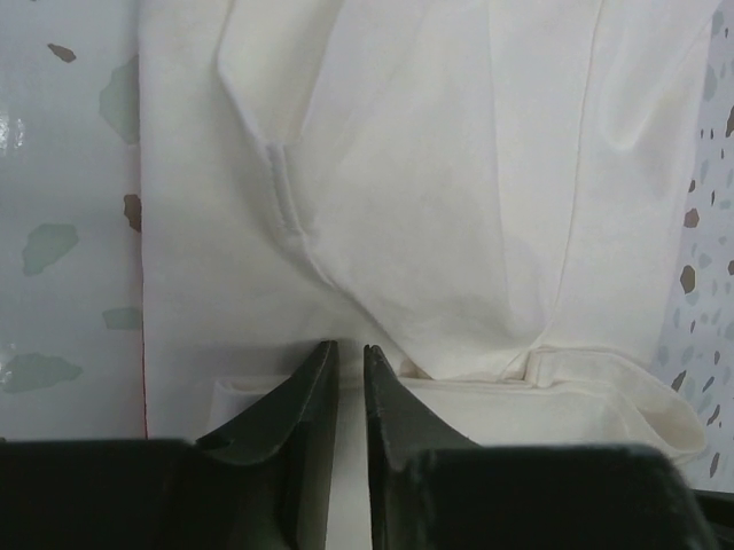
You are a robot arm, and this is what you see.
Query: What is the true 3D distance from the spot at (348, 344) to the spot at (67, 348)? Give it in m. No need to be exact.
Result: 0.08
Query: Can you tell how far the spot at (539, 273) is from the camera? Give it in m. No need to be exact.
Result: 0.18
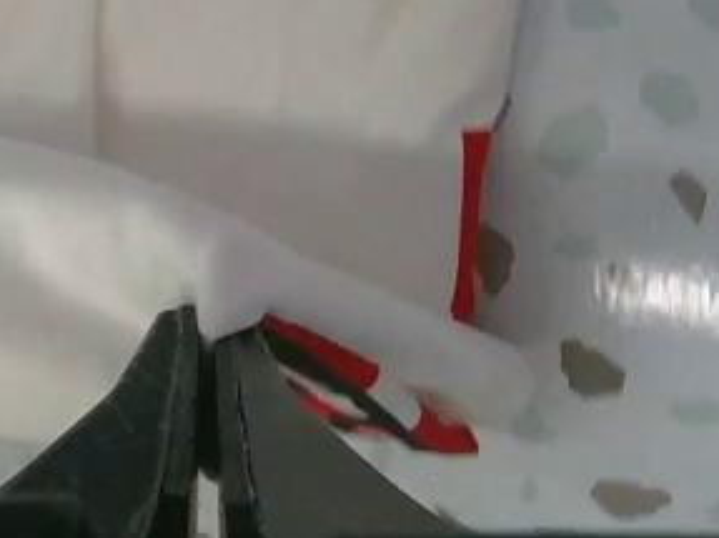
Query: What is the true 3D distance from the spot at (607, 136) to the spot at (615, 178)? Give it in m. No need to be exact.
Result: 0.01
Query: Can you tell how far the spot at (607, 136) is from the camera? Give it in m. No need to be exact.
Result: 0.27
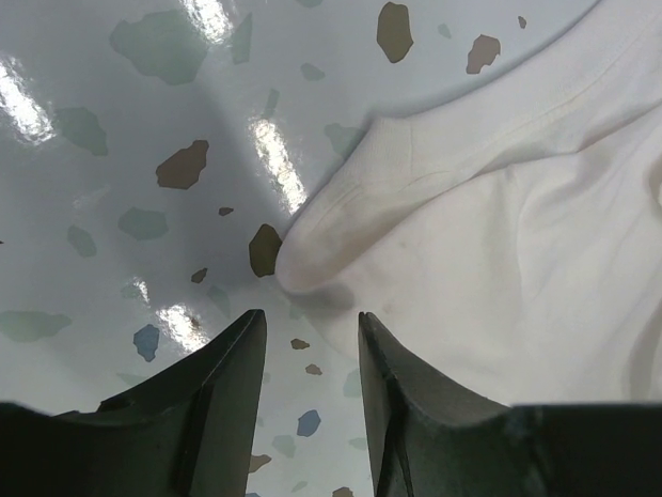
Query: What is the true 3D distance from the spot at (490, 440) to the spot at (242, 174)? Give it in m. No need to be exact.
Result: 0.13
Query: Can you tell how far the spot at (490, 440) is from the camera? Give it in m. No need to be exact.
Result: 0.04
